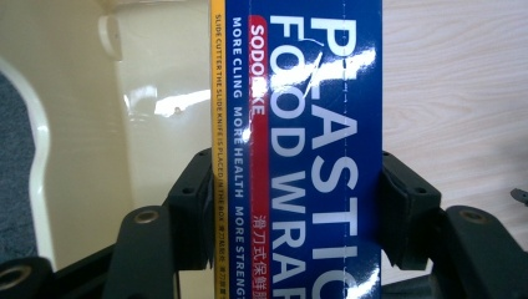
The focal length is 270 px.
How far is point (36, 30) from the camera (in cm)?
21.4
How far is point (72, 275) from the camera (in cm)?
6.1
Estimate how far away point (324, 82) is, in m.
0.084
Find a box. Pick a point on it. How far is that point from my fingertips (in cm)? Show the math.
Where the fingertips would meet: pixel (287, 167), depth ≈ 11.4 cm
Box: pixel (295, 50), depth ≈ 8.2 cm
Ahead = object depth − fingertip depth = 8.2 − 11.4 = -3.2 cm
Right of the fingertips ≈ 0.0 cm
Down from the fingertips ≈ -3.8 cm
Total distance = √(ahead² + right² + down²) = √((-3.2)² + 0.0² + (-3.8)²) = 5.0 cm
